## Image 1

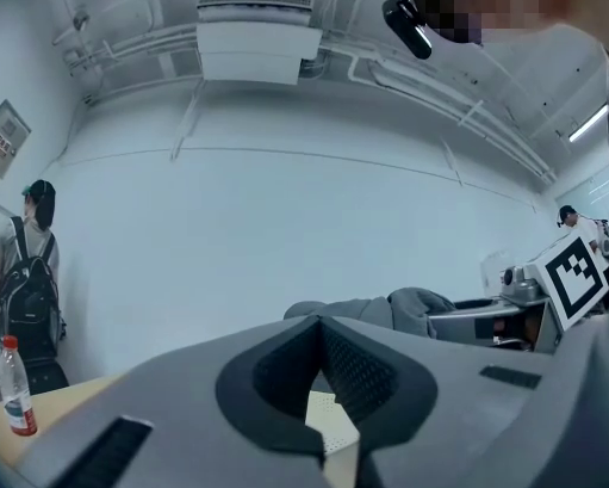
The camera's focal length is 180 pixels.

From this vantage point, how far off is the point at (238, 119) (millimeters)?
1334 mm.

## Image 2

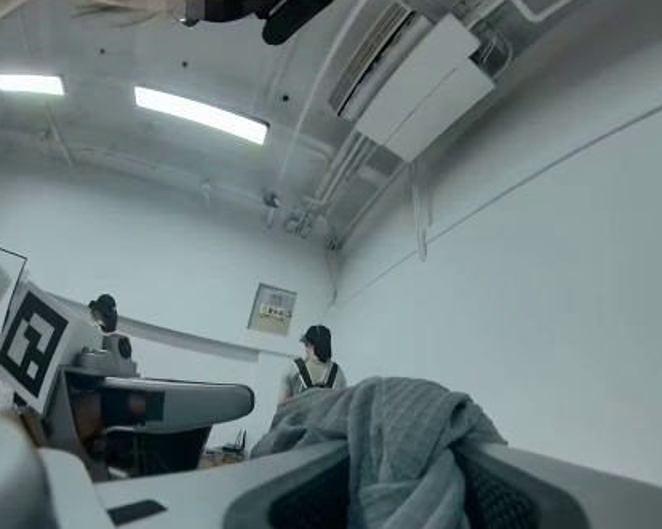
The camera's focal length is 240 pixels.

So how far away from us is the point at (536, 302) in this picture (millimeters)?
703 mm.

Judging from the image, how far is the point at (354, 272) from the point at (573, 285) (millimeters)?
2318 mm.

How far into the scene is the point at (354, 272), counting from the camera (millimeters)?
2824 mm.

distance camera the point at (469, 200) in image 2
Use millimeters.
1349 mm.

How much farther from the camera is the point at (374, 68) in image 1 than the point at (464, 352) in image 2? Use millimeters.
164 mm.

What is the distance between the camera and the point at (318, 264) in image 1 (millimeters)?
1048 mm.

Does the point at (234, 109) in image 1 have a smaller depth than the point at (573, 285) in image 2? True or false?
False.

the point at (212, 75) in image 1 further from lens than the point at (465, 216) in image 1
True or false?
False.

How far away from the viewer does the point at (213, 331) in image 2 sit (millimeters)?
2706 mm.

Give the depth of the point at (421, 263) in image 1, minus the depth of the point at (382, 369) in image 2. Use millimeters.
-437 mm.

